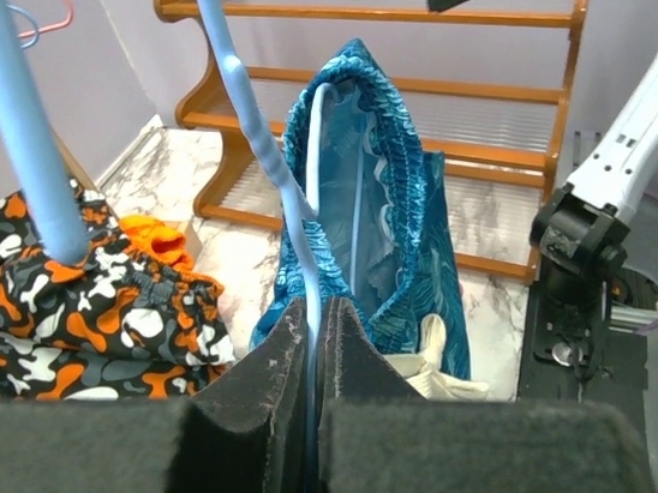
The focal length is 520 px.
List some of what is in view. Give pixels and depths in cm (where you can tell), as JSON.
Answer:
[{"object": "light-blue wire hanger", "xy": [247, 107]}, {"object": "wooden rack", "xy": [375, 12], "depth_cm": 53.8}]

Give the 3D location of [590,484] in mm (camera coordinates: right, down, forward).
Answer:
(15, 14, 30)

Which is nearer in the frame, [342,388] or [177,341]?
[342,388]

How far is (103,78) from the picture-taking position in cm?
93.1

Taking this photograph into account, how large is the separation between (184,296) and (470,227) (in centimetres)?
38.7

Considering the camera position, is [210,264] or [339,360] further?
[210,264]

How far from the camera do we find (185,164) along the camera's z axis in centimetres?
91.8

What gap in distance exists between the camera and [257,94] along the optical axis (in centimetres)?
78.2

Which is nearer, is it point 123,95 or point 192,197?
point 192,197

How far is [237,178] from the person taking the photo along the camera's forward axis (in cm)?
85.2

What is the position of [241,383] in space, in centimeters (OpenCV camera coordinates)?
(-1.4, 2.2, 8.5)

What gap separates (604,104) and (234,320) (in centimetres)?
61.0

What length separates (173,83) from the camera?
994 millimetres

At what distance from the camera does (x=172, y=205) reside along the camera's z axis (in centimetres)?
84.5

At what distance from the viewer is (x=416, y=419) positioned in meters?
0.033

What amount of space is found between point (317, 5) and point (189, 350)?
0.401m

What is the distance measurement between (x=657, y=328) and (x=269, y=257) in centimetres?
48.4

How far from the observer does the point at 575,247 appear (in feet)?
1.624
